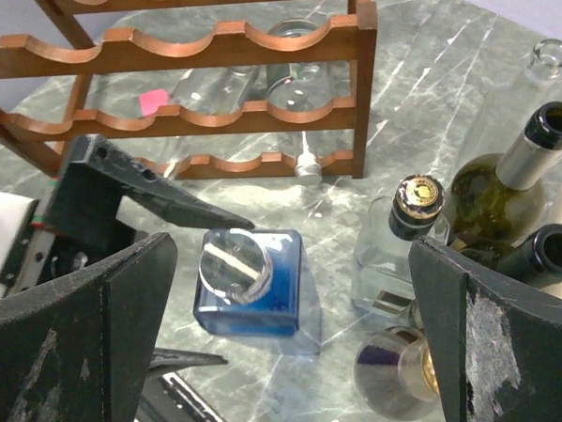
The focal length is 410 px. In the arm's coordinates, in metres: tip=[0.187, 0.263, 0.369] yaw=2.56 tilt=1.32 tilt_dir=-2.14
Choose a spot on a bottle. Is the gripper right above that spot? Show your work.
Bottle: at (494, 205)
Where the gripper would land: (327, 345)
Offset right in the picture ≈ 0.140 m
Offset up in the picture ≈ 0.081 m
Picture right, in the arm's axes = (cos(yaw), sin(yaw)) = (cos(2.56), sin(2.56)) = (-0.836, 0.549)
Picture up, in the arm's axes = (-sin(yaw), cos(yaw)) = (-0.549, -0.836)
Move = offset right × picture right + offset up × picture up = 0.140 × (-0.836, 0.549) + 0.081 × (-0.549, -0.836) = (-0.162, 0.009) m
New position = tip + move = (0.187, 0.263) + (-0.162, 0.009) = (0.025, 0.272) m
Distance to move = √((-0.162)² + 0.009²) = 0.162 m
Lined up (within 0.02 m)? 0.162 ≥ 0.02, so no
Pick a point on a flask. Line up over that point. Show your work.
Flask: at (511, 101)
Where the gripper would land: (327, 345)
Offset right in the picture ≈ 0.171 m
Offset up in the picture ≈ 0.175 m
Picture right, in the arm's axes = (cos(yaw), sin(yaw)) = (cos(2.56), sin(2.56)) = (-0.836, 0.549)
Picture up, in the arm's axes = (-sin(yaw), cos(yaw)) = (-0.549, -0.836)
Move = offset right × picture right + offset up × picture up = 0.171 × (-0.836, 0.549) + 0.175 × (-0.549, -0.836) = (-0.239, -0.052) m
New position = tip + move = (0.187, 0.263) + (-0.239, -0.052) = (-0.052, 0.211) m
Distance to move = √((-0.239)² + (-0.052)²) = 0.245 m
Lined up before moving (within 0.02 m)? 0.245 ≥ 0.02, so no
